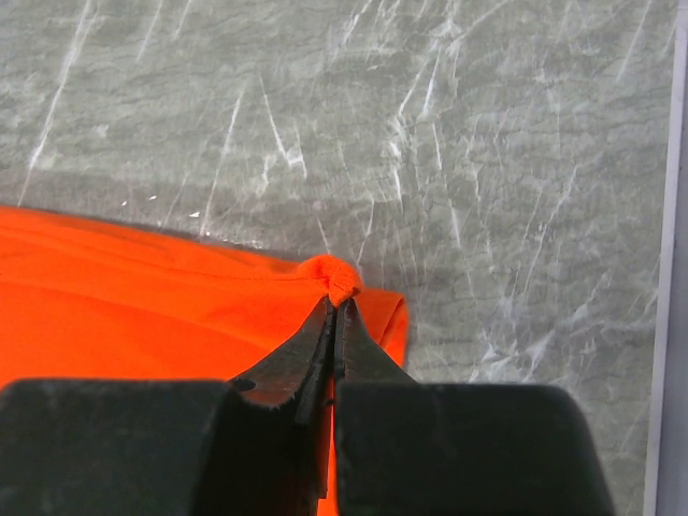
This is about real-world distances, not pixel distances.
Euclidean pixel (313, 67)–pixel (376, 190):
82 mm.
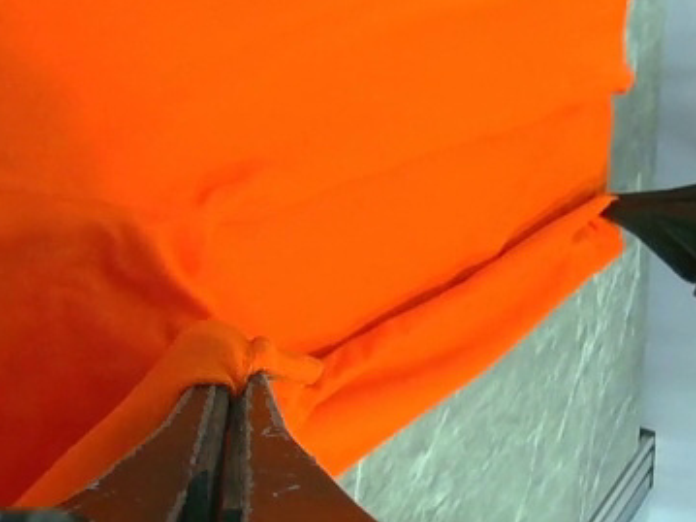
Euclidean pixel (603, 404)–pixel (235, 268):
494 mm.
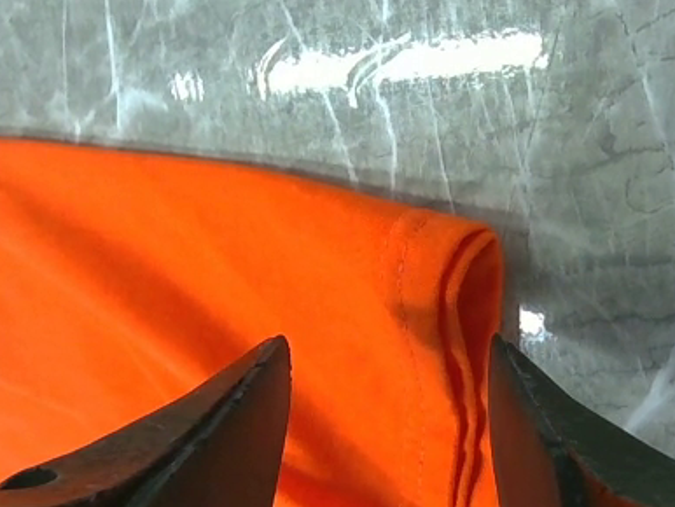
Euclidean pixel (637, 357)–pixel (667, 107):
54 mm.
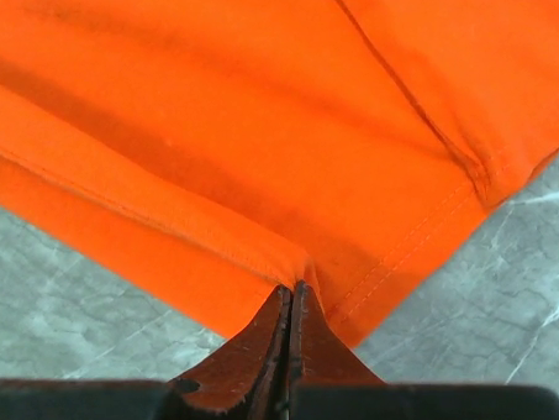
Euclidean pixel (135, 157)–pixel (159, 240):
31 mm.
